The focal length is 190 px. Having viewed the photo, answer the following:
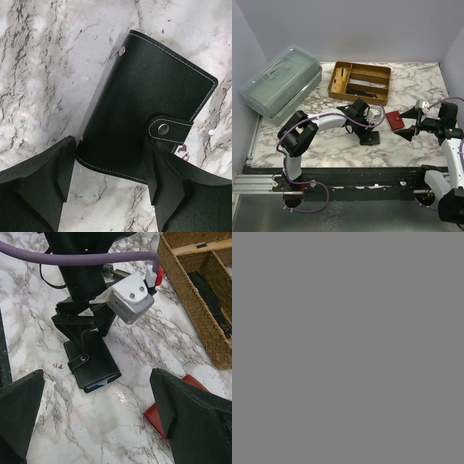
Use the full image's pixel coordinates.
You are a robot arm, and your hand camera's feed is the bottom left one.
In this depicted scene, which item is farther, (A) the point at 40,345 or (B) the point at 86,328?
(A) the point at 40,345

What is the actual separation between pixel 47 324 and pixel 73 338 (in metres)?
0.12

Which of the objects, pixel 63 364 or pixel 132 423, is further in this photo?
pixel 63 364

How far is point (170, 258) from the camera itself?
433mm

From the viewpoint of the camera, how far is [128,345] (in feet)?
1.25

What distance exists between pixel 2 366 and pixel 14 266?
29.9 centimetres

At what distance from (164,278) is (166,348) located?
0.20m

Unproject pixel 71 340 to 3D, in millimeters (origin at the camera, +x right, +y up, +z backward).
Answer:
(-79, 13, -337)

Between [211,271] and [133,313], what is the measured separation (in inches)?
12.76

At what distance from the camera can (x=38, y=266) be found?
19.75 inches

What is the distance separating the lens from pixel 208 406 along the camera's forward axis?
0.08 metres

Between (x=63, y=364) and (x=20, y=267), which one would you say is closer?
(x=63, y=364)

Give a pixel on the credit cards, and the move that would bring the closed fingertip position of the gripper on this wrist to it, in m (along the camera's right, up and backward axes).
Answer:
(103, 383), offset (-0.008, -0.041, -0.183)

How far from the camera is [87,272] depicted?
9.85 inches

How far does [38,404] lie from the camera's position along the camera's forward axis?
0.440 feet

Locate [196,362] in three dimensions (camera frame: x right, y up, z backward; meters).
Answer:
(0.151, -0.027, -0.363)

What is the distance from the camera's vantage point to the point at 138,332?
39.5cm

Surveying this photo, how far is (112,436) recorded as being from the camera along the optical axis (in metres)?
0.30
